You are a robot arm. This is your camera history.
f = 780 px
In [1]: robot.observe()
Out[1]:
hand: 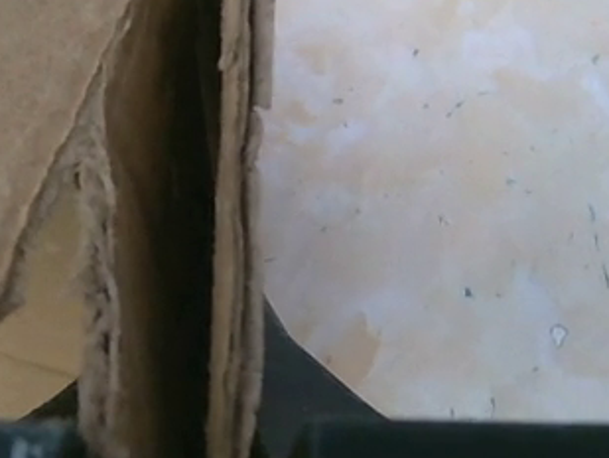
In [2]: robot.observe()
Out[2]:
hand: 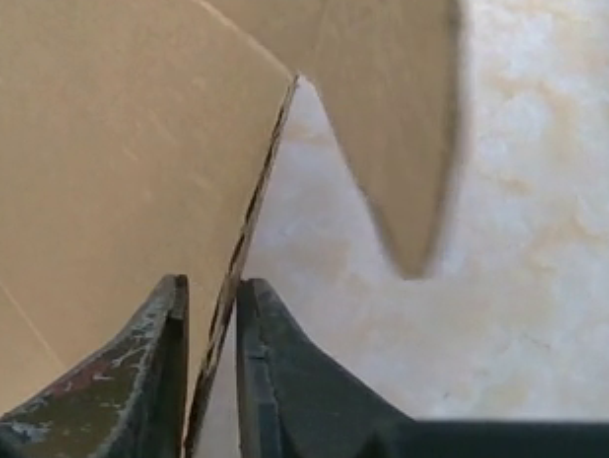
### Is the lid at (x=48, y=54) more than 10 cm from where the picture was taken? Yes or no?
yes

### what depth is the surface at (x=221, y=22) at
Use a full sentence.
The surface at (x=221, y=22) appears at a camera distance of 14.5 cm.

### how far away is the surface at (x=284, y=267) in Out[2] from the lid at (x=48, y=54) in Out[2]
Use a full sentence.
The distance of the lid at (x=48, y=54) in Out[2] from the surface at (x=284, y=267) in Out[2] is about 20.1 cm.

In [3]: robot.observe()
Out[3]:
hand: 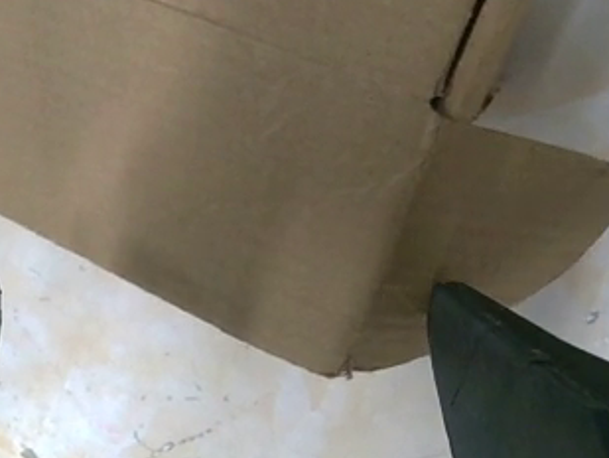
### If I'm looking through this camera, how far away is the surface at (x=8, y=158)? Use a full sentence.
The camera is separated from the surface at (x=8, y=158) by 16.2 cm.

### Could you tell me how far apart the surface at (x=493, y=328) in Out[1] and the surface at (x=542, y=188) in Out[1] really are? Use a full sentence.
The straight-line distance between the surface at (x=493, y=328) in Out[1] and the surface at (x=542, y=188) in Out[1] is 4.4 cm.

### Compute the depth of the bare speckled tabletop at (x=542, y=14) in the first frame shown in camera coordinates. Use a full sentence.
The distance from the camera to the bare speckled tabletop at (x=542, y=14) in the first frame shown is 24.3 cm.

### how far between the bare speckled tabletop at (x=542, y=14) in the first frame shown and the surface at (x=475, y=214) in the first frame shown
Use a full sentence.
The straight-line distance between the bare speckled tabletop at (x=542, y=14) in the first frame shown and the surface at (x=475, y=214) in the first frame shown is 6.7 cm.

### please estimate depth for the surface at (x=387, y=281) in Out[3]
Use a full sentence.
The distance from the camera to the surface at (x=387, y=281) in Out[3] comes out to 15.1 cm.

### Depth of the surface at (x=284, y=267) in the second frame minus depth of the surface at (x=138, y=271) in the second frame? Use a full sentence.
The front-to-back separation from the surface at (x=138, y=271) in the second frame back to the surface at (x=284, y=267) in the second frame is 17.5 cm.

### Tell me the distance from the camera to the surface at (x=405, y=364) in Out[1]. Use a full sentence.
The depth of the surface at (x=405, y=364) in Out[1] is 22.1 cm.

